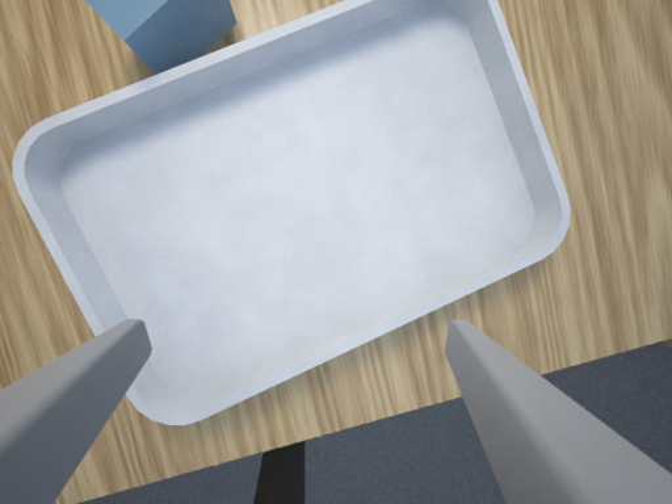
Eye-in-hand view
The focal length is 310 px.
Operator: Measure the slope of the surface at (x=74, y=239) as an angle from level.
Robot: about 90°
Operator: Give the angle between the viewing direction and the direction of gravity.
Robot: about 7°
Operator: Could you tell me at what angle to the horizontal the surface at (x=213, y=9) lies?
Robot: about 90°
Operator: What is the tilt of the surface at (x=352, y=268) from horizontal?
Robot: about 0°
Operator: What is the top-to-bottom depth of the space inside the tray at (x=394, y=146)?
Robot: about 2.8 centimeters
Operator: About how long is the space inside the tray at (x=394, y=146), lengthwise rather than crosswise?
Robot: about 32.8 centimeters
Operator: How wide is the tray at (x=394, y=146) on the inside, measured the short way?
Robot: about 20.6 centimeters
